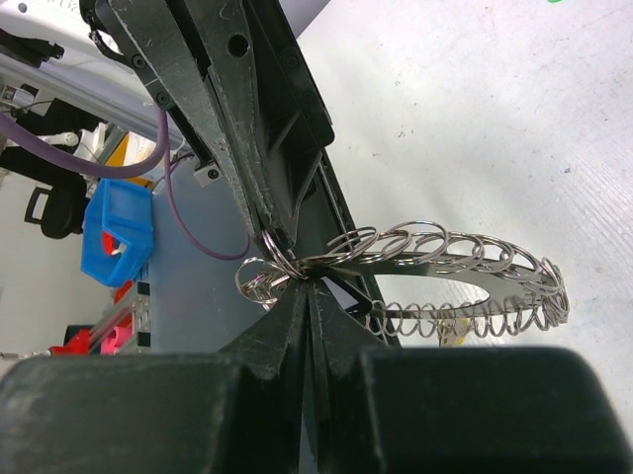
- How far from the camera would you say the spot at (594,34) is?
- 36.7 cm
- Depth ordering question: the spot at (472,58) in front of the spot at (32,231) relative to the camera? (Y/N)
- Y
- Guess how far the spot at (474,151) is from the lens.
- 42.0 cm
- From the camera, how far is the spot at (449,137)?
- 44.6 cm
- Tell me the distance between the camera and the spot at (449,104).
- 45.8 cm
- Between the spot at (472,58) and the spot at (594,34), what's the distance?
- 12.0 cm
